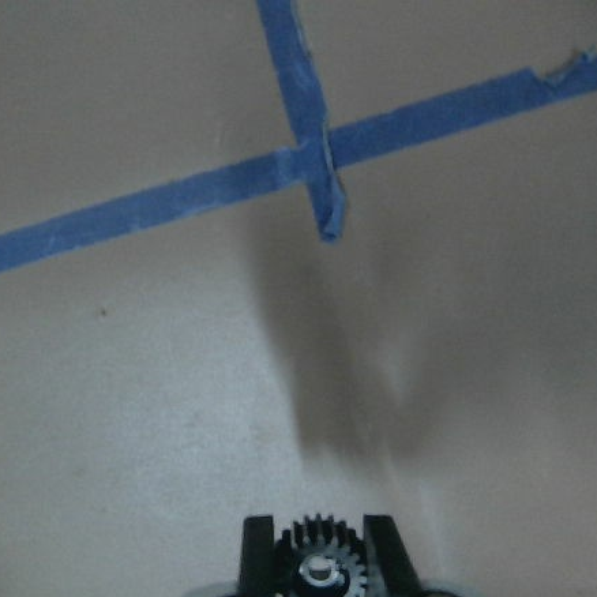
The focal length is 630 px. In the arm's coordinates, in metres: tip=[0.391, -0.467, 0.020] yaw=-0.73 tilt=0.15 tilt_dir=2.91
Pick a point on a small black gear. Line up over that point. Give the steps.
Small black gear: pixel (320, 552)
Spot straight below the gripper: (317, 555)
Offset right in the picture ≈ 0.002 m
Offset up in the picture ≈ 0.004 m
Picture right, in the arm's axes = (cos(yaw), sin(yaw)) = (cos(-0.73), sin(-0.73)) = (0.745, -0.667)
Picture up, in the arm's axes = (-sin(yaw), cos(yaw)) = (0.667, 0.745)
Move = offset right · picture right + offset up · picture up = 0.002 · (0.745, -0.667) + 0.004 · (0.667, 0.745) = (0.004, 0.002) m
New position = tip + move = (0.391, -0.467) + (0.004, 0.002) = (0.395, -0.465) m
Length of the move = √(0.004² + 0.002²) = 0.004 m
Lined up before the move (within 0.02 m)? 0.004 < 0.02, so yes
